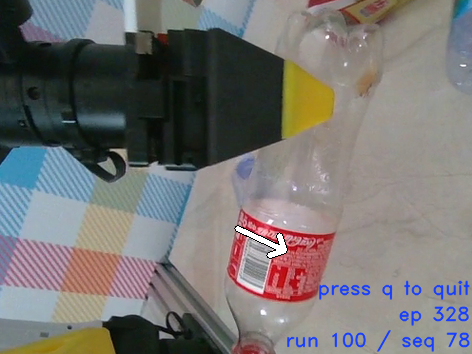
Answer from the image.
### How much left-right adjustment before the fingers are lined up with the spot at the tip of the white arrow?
About 0.4 cm to the left, I think.

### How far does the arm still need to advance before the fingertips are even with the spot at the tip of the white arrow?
The spot at the tip of the white arrow: 11.3 cm.

